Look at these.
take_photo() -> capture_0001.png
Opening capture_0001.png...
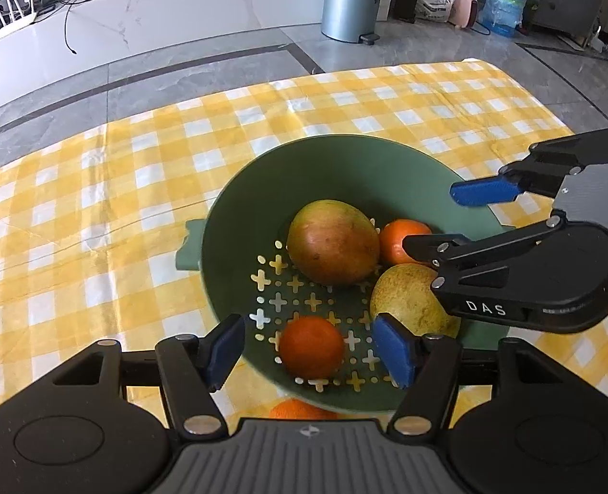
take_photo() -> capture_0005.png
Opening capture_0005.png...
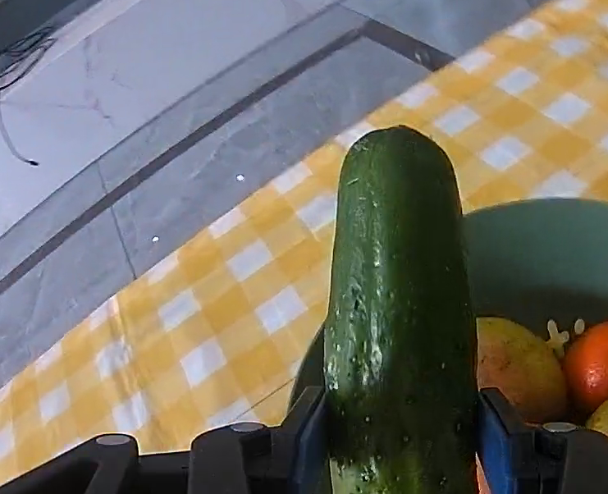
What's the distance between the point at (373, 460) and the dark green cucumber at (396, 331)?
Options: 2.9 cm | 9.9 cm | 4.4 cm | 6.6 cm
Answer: 2.9 cm
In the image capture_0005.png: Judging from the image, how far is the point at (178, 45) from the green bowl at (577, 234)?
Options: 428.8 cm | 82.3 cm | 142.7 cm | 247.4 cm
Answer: 142.7 cm
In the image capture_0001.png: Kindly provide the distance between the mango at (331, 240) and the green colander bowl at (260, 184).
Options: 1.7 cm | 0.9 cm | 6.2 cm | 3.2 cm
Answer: 6.2 cm
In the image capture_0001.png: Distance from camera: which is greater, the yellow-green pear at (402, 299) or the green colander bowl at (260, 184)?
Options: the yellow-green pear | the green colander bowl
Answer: the green colander bowl
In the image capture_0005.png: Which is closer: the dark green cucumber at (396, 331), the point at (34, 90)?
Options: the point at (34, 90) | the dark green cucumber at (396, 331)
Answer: the dark green cucumber at (396, 331)
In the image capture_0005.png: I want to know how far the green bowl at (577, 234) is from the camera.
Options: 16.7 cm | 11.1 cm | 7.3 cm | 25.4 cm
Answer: 25.4 cm
